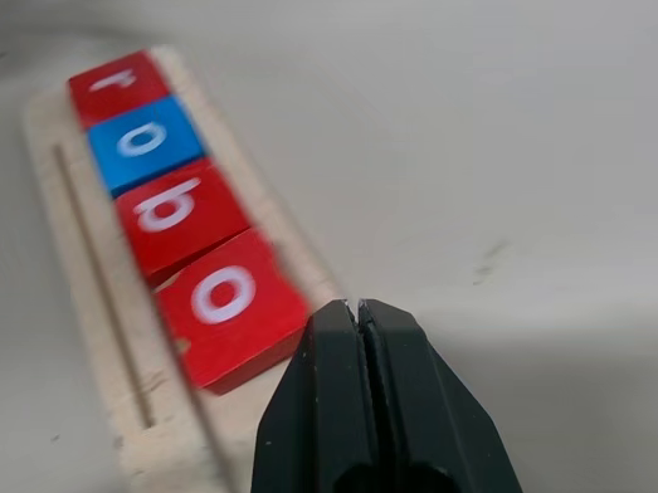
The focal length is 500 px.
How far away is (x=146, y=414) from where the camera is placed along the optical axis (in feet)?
0.357

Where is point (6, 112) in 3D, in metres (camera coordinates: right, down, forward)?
(-0.121, -0.050, 0.181)

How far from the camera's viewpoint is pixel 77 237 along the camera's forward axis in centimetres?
13.8

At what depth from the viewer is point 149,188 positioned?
13.9 cm

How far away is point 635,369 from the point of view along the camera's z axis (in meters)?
0.108

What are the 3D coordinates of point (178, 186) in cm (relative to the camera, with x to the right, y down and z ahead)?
(-4.2, -1.7, 13.8)

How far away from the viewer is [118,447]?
10.7 centimetres

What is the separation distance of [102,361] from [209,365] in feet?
0.099

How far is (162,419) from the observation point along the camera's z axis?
10.8 cm

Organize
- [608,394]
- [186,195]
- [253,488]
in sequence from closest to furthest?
[253,488], [608,394], [186,195]

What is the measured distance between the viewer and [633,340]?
111mm

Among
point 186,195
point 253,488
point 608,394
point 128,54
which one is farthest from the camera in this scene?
point 128,54

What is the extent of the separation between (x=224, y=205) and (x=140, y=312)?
35 millimetres

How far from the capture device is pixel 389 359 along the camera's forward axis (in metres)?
0.075

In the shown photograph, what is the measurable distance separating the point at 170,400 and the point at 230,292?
28mm

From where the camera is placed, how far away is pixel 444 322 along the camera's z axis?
4.66 inches

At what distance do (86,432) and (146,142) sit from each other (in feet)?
0.278

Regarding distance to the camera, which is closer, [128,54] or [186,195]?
[186,195]

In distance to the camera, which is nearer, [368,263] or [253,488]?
[253,488]

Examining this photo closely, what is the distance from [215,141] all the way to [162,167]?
0.020 metres

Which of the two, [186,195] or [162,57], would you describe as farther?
[162,57]

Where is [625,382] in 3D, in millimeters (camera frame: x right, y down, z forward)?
(63, 29, 106)
